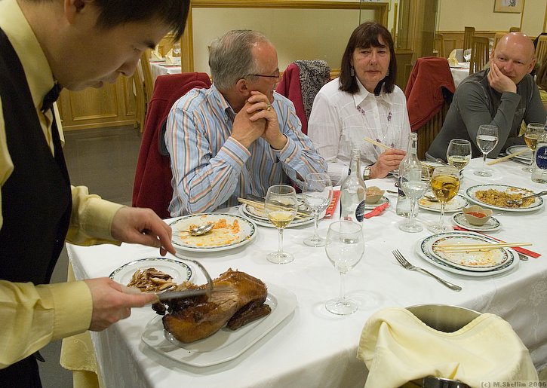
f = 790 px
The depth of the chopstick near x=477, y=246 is 1858 millimeters.
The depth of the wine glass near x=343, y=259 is 1609 millimeters.
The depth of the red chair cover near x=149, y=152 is 2501 millimeters.
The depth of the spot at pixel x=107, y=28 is 1332 millimeters.
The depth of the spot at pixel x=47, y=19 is 1334 millimeters.
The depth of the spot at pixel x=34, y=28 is 1343 millimeters.
